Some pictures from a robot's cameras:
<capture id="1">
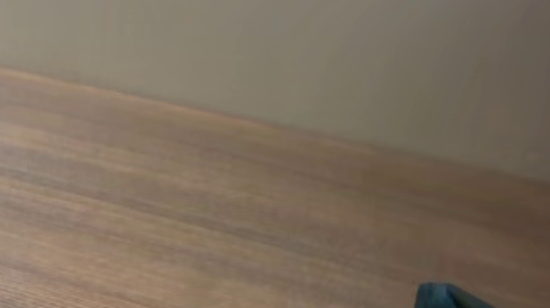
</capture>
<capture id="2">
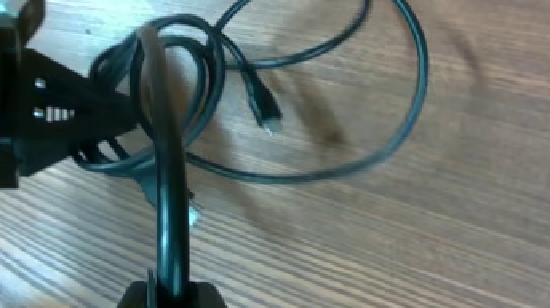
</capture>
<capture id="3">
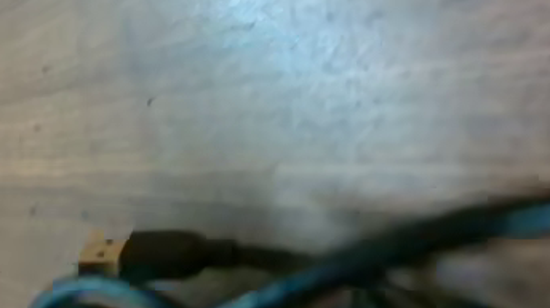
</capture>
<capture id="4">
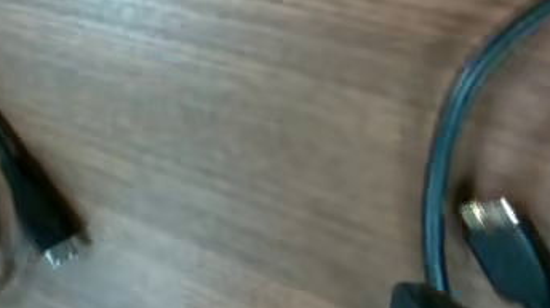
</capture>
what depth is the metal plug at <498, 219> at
Around 147 mm
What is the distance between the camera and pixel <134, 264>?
Around 185 mm
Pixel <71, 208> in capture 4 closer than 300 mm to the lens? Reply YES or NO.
YES
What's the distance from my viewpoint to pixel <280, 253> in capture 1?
Around 427 mm
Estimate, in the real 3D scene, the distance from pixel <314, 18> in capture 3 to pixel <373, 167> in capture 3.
Around 46 mm
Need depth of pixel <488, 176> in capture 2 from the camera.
Around 342 mm
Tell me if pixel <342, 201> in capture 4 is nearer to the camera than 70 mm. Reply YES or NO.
NO
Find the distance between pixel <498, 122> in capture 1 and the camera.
Around 641 mm
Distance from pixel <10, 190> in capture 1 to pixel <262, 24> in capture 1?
Around 332 mm
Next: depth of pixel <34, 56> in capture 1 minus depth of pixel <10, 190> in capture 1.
Around 211 mm
